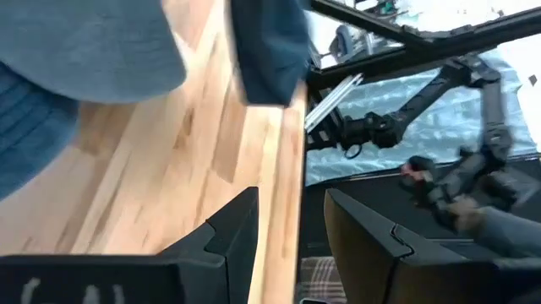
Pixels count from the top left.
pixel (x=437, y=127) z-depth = 209.0 centimetres.
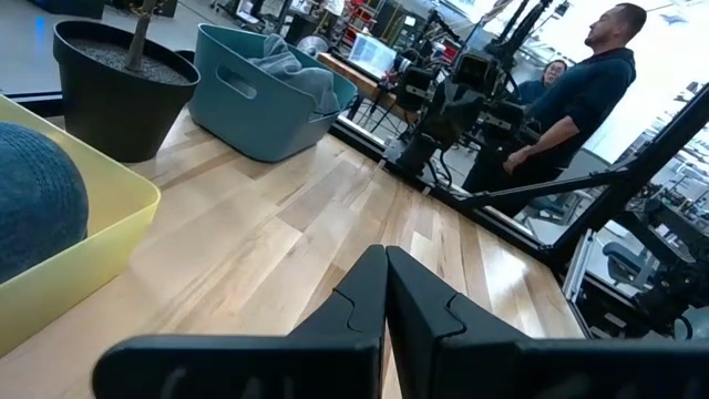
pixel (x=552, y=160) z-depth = 161.4 centimetres.
